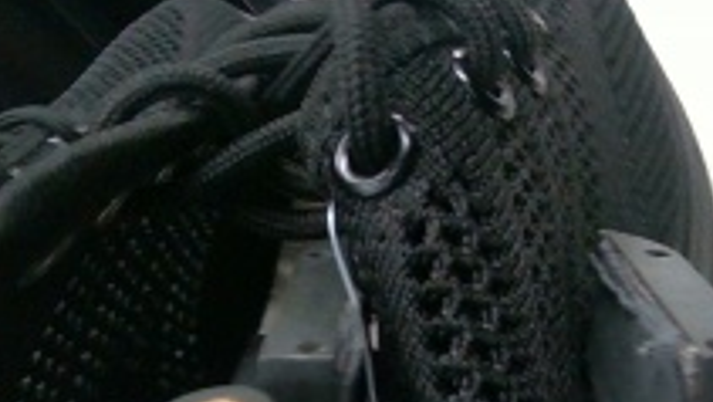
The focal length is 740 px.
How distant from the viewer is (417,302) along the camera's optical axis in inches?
3.48

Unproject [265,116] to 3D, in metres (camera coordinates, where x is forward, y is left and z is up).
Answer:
(0.124, 0.015, 0.014)

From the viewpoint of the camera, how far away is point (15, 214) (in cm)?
9.3

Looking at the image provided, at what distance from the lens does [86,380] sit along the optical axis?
10.9cm

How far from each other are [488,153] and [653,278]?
0.087 ft

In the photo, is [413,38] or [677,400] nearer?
[677,400]

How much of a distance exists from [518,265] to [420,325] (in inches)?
0.58

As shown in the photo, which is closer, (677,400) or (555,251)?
(677,400)

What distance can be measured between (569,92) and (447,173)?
0.114 ft

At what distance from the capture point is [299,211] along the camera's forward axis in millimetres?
124

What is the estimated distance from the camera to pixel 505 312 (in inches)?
3.50

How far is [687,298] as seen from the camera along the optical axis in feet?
0.277

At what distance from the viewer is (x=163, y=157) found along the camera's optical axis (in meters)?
0.117

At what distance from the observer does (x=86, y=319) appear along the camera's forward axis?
108 mm

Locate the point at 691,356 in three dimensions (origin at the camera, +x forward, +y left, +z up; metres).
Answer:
(0.072, -0.035, -0.016)

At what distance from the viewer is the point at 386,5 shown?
99 mm

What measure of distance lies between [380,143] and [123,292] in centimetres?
5.0

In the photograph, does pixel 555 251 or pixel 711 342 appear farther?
pixel 555 251

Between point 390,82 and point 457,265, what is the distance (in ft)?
0.081

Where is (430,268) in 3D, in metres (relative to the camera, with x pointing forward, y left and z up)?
(0.090, -0.009, -0.008)
